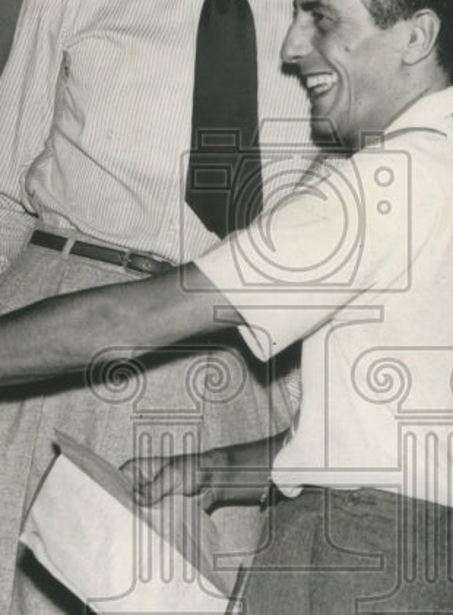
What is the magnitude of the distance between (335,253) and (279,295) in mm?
80

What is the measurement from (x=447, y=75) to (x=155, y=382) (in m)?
0.55

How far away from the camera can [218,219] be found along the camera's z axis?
6.74ft

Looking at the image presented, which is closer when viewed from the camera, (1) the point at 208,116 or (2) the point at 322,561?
(2) the point at 322,561

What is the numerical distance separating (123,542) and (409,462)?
0.35 metres

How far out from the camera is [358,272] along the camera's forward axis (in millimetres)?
1762

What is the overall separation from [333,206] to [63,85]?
536 millimetres

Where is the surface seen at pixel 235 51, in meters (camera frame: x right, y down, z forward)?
(0.01, -0.35, 2.09)

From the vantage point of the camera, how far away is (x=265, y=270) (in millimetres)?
1758

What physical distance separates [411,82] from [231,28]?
0.34 meters

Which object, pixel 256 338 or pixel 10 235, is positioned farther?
pixel 10 235

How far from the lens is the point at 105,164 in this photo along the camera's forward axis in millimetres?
2067

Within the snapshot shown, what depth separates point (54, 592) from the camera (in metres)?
2.04

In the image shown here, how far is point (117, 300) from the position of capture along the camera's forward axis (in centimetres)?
178

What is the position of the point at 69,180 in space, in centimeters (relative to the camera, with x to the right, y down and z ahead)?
(-22, -18, 209)

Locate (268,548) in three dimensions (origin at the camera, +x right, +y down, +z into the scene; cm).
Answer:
(5, 29, 182)

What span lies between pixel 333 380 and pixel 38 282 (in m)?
0.48

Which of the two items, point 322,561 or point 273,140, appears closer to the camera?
point 322,561

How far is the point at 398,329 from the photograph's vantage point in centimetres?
177

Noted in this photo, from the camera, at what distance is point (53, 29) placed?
213cm

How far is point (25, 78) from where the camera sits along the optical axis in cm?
214
